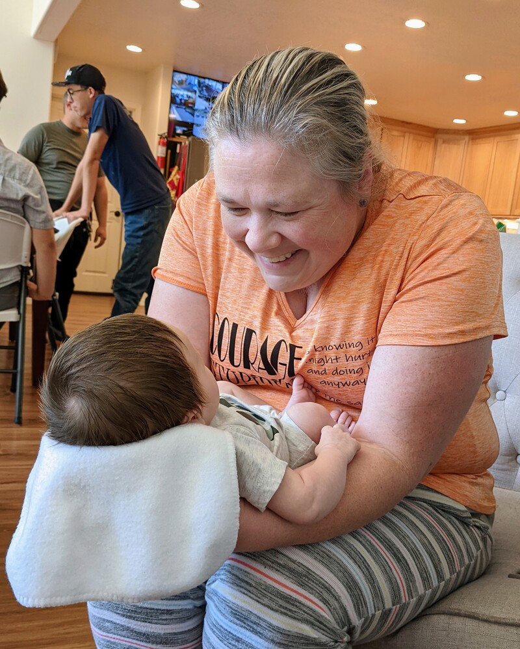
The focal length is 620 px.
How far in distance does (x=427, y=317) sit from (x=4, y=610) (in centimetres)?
128

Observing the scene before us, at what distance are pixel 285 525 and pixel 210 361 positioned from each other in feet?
1.51

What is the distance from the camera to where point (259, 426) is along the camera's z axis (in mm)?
947

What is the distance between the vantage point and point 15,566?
748mm

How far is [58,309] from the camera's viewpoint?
3.70 m

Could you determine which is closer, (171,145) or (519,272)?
(519,272)

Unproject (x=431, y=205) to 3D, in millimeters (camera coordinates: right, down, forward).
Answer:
(274, -190, 996)

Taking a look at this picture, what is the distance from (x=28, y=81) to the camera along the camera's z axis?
517 centimetres

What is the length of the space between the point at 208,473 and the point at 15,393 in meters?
2.72

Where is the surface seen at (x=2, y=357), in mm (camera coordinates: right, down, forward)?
(-1558, 199, 3766)

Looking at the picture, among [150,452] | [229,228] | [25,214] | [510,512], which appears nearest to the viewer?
[150,452]

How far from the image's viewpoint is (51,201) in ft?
14.3

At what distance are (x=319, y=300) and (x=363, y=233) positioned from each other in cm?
13

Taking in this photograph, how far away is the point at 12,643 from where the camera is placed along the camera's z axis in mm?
1420

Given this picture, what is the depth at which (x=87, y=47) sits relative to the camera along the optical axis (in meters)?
6.47

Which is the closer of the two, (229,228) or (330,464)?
(330,464)

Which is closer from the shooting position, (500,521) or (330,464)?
(330,464)

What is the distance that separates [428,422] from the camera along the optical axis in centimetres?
92

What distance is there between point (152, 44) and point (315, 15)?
1972mm

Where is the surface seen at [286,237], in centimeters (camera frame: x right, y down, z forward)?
(4, -14, 96)

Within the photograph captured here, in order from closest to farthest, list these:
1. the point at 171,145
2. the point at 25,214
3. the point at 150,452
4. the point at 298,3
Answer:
the point at 150,452
the point at 25,214
the point at 298,3
the point at 171,145

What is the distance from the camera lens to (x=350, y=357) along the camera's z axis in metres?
1.02

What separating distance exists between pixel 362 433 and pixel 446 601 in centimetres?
27
